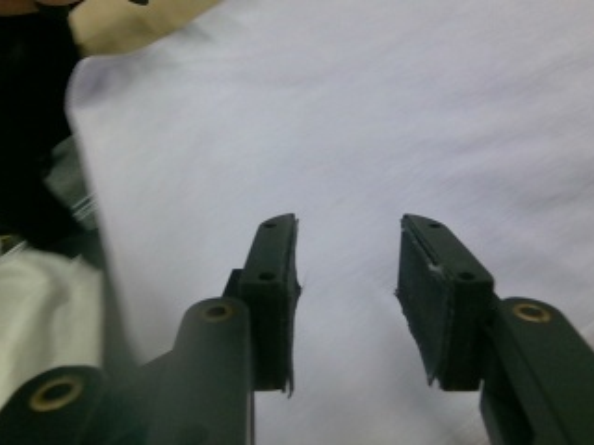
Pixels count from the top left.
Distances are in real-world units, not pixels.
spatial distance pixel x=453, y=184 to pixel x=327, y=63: 13.1 cm
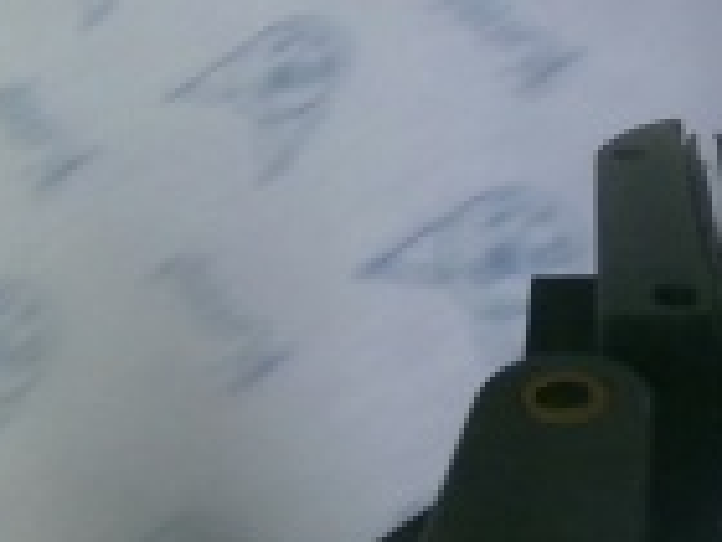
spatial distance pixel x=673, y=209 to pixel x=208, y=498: 8.1 cm
